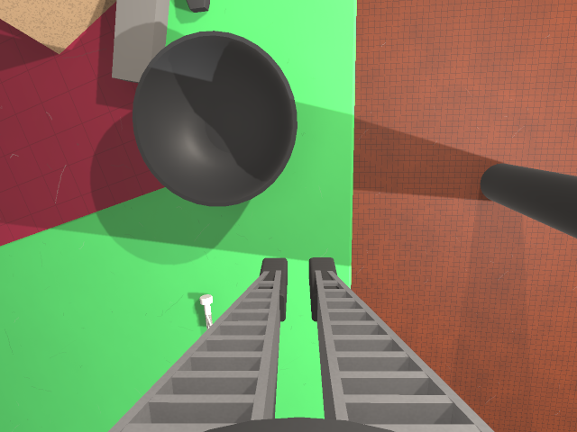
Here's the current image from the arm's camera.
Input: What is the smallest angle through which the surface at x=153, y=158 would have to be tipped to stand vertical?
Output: 9 deg
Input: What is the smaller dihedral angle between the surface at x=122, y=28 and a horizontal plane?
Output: 0 deg
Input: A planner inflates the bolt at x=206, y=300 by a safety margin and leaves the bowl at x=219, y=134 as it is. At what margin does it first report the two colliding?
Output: 102 millimeters
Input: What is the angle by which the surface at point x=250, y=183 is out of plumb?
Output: 28 deg
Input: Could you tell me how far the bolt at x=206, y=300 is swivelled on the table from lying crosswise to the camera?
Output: 85 deg
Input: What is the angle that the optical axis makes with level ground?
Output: 76 deg
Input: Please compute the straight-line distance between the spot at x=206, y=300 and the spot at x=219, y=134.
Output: 148 millimeters
